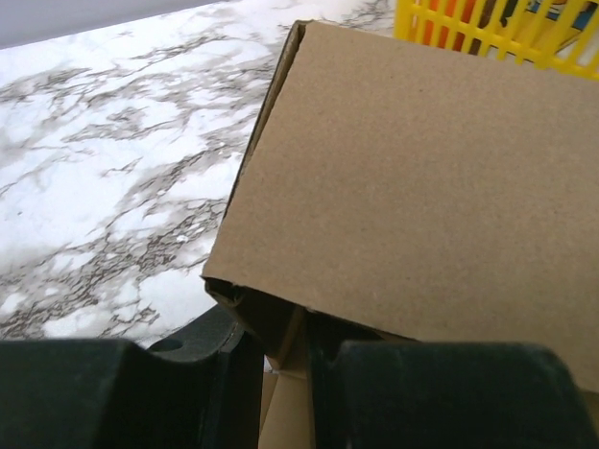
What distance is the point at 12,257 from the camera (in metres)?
0.257

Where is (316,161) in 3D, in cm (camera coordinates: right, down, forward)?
(0.3, -1.3, 7.7)

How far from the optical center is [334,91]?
8.0 centimetres

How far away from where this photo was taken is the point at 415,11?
1.053ft

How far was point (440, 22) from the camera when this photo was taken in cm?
31.5

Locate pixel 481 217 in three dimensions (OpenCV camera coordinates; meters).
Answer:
(0.035, -0.001, 0.072)

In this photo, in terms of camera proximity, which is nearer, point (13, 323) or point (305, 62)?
point (305, 62)

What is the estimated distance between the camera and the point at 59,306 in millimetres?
238

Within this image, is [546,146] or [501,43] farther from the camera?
[501,43]

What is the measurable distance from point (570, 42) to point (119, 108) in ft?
1.209

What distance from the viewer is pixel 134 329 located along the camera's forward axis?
23.1 cm

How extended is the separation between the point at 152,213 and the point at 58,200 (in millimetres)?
74

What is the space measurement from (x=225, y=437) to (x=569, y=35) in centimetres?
33.7

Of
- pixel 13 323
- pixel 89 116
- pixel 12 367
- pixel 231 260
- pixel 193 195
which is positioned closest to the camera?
pixel 12 367

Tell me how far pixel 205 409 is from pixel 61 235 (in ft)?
0.869

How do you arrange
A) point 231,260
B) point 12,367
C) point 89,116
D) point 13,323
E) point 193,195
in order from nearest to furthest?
point 12,367
point 231,260
point 13,323
point 193,195
point 89,116

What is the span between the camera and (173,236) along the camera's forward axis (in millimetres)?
268

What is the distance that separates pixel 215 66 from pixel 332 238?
0.360m

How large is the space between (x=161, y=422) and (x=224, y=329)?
4.1cm

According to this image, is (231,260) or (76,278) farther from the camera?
(76,278)

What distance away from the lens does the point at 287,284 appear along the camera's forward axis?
0.227 feet

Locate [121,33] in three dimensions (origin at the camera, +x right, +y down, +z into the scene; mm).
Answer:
(-195, -210, 411)

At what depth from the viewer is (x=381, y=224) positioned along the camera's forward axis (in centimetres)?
7.3
